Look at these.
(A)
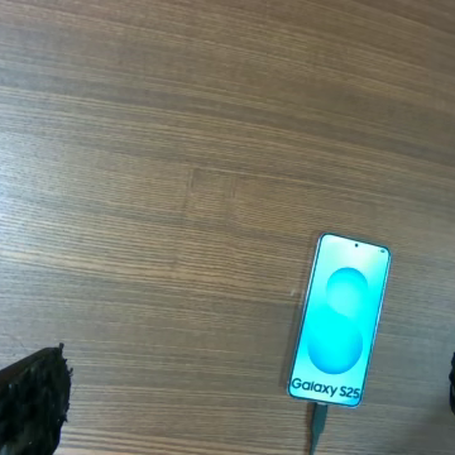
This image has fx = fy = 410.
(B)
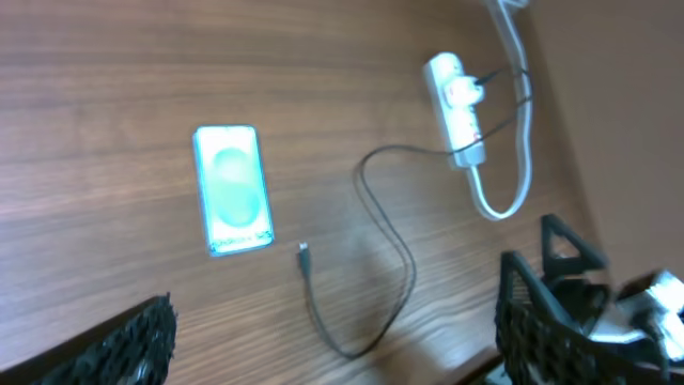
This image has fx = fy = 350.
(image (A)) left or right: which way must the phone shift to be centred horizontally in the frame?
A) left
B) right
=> A
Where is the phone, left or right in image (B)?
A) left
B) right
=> A
